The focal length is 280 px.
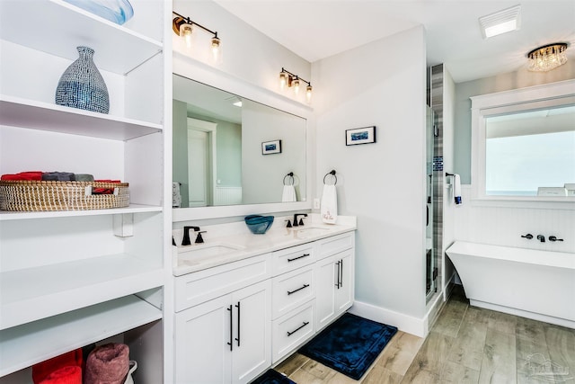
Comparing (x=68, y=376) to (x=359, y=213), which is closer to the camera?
(x=68, y=376)

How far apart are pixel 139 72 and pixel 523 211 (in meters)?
4.02

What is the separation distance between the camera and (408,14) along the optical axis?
222 cm

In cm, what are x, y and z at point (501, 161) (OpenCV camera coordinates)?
(266, -38, 349)

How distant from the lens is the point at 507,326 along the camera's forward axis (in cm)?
255

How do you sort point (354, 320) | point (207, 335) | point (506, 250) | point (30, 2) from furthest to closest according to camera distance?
point (506, 250) > point (354, 320) > point (207, 335) > point (30, 2)

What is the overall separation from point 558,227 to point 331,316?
108 inches

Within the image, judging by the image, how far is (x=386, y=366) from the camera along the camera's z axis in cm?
200

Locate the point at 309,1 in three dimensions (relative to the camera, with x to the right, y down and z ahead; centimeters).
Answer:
(16, -140, 206)

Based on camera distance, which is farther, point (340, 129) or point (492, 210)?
point (492, 210)

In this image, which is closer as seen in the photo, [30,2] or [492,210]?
[30,2]

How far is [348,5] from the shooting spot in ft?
6.95

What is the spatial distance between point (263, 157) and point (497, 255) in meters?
2.84

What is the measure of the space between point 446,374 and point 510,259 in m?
1.63

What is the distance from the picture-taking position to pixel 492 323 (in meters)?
2.64

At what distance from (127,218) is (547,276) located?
3.43m

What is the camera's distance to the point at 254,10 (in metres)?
2.16

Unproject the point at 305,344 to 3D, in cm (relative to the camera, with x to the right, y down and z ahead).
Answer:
(14, 122, 224)

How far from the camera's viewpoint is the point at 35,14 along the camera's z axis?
3.46 ft

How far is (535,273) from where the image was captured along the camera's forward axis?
259cm

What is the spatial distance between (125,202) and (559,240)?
412 centimetres

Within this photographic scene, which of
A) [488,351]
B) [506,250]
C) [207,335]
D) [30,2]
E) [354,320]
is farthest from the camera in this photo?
[506,250]

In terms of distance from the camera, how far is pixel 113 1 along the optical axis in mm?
1187
